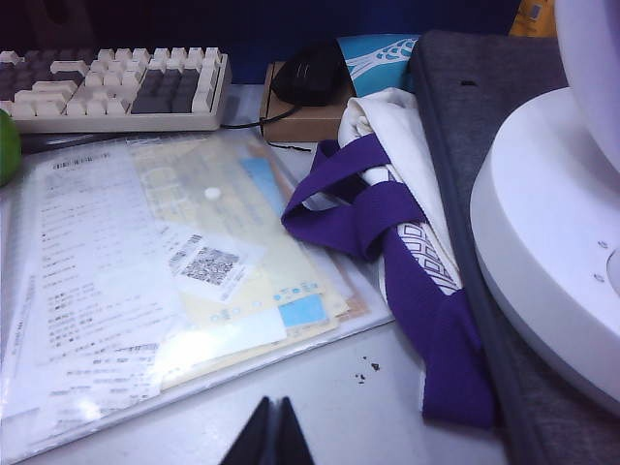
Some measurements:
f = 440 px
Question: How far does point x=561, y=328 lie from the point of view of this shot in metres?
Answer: 0.173

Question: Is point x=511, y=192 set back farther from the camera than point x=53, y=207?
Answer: No.

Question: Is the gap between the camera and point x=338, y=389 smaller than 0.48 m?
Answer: Yes.

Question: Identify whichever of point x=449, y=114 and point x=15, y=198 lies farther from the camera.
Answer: point x=15, y=198

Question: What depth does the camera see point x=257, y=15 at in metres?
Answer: 0.538

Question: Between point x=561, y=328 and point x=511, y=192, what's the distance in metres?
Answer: 0.061

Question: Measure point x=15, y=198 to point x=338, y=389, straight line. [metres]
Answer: 0.311

